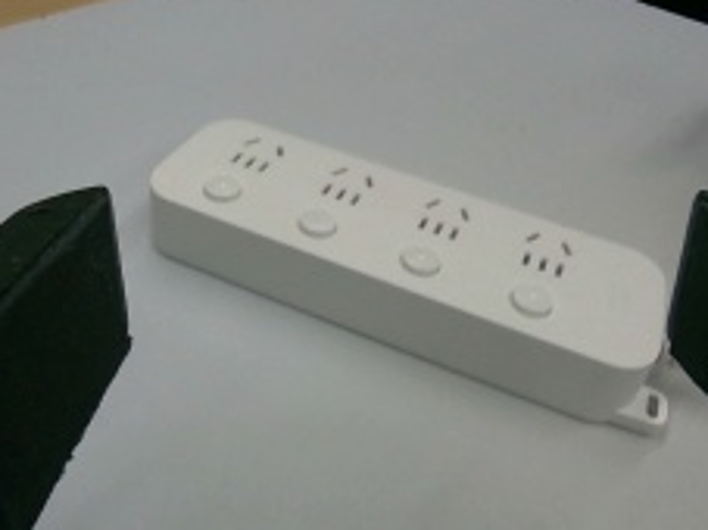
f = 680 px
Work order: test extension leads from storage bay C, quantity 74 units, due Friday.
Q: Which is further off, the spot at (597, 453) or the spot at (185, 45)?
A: the spot at (185, 45)
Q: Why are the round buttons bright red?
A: They aren't red; they're white.
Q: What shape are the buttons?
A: Round, like small discs.
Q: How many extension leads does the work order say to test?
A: The work order says to test 74 units.
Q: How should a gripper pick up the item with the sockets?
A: Grip it across its narrow width, near the middle.
